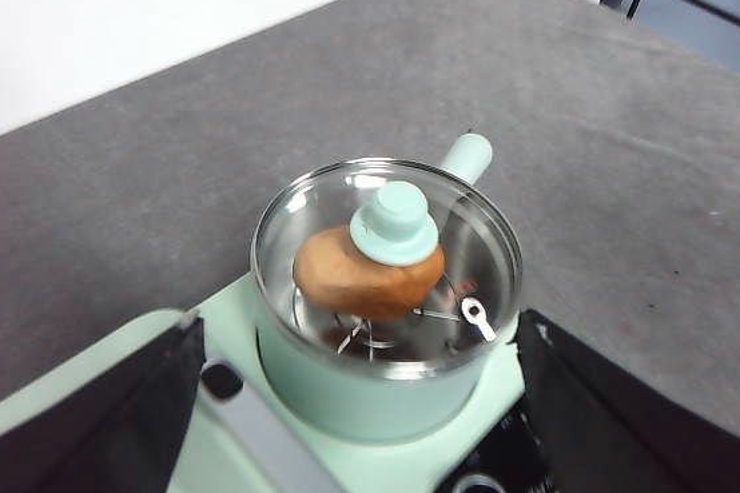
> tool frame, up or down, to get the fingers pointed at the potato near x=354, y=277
Down
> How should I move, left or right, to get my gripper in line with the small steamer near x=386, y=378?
Right
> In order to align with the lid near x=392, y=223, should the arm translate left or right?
Right
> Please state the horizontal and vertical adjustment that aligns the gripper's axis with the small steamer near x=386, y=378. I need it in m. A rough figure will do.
0.01 metres to the right, then 0.12 metres down
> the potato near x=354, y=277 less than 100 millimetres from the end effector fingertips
No
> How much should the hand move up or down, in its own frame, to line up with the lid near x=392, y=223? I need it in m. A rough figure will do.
0.06 metres down
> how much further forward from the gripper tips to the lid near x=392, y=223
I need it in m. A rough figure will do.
0.19 metres
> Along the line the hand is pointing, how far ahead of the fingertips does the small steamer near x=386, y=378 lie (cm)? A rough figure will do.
14 centimetres
